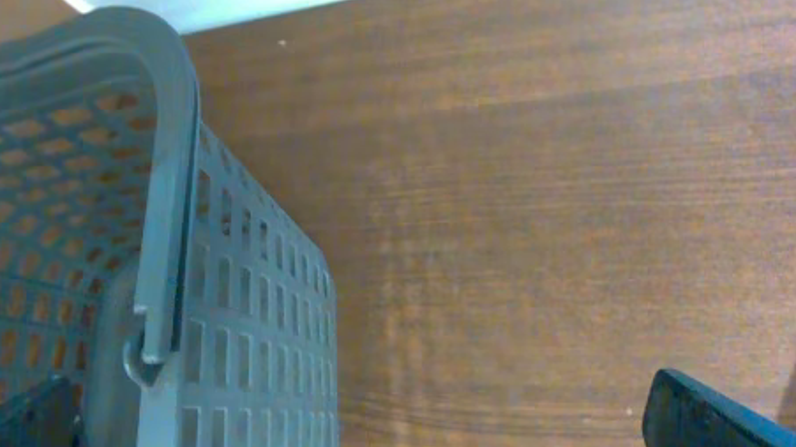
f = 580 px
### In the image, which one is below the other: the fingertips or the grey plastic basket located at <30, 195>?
The fingertips

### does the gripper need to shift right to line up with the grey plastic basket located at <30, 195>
Nope

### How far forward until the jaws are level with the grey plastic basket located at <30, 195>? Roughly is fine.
0.30 metres

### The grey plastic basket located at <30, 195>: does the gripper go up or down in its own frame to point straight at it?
Down

